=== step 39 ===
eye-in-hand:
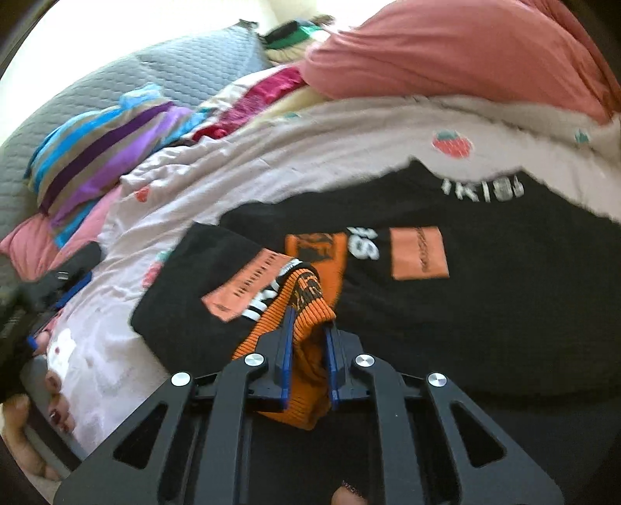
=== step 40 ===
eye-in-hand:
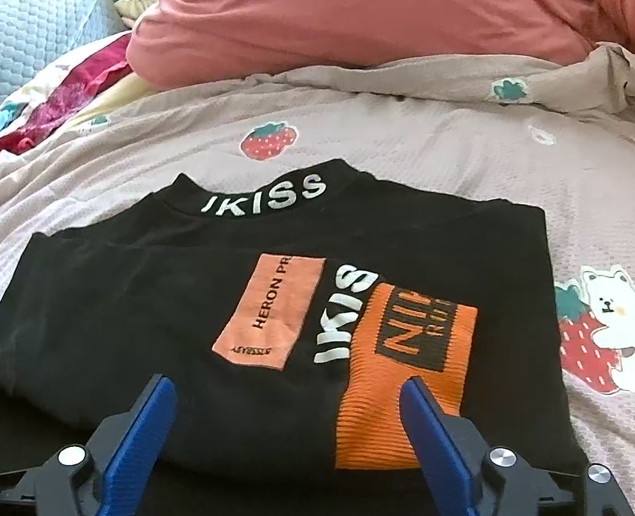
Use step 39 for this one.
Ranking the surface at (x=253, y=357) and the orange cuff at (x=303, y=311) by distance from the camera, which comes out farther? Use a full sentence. Of the surface at (x=253, y=357) and the orange cuff at (x=303, y=311), the more distant from the viewpoint is the orange cuff at (x=303, y=311).
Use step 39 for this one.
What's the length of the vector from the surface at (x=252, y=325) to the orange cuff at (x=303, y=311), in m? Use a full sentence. Going straight from the surface at (x=252, y=325) to the orange cuff at (x=303, y=311) covers 0.047 m.
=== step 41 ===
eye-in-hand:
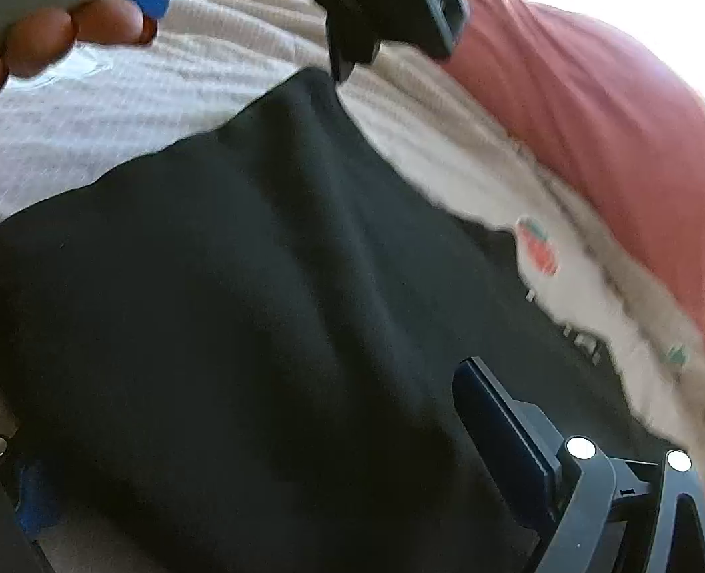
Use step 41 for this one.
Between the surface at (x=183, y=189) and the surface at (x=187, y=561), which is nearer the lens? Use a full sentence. Of the surface at (x=187, y=561) and the surface at (x=183, y=189), nearest the camera position is the surface at (x=187, y=561).
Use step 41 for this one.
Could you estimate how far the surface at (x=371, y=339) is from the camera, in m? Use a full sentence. From the look of it, the surface at (x=371, y=339) is 0.119 m from the camera.
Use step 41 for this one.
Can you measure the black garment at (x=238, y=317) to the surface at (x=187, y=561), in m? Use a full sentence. The distance from the black garment at (x=238, y=317) to the surface at (x=187, y=561) is 0.063 m.
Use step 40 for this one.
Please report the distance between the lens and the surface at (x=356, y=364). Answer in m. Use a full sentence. The z-distance from the camera to the surface at (x=356, y=364) is 0.150 m.
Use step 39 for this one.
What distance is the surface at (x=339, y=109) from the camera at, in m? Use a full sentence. The camera is separated from the surface at (x=339, y=109) by 0.393 m.
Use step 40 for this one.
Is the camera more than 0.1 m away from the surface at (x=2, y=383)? yes
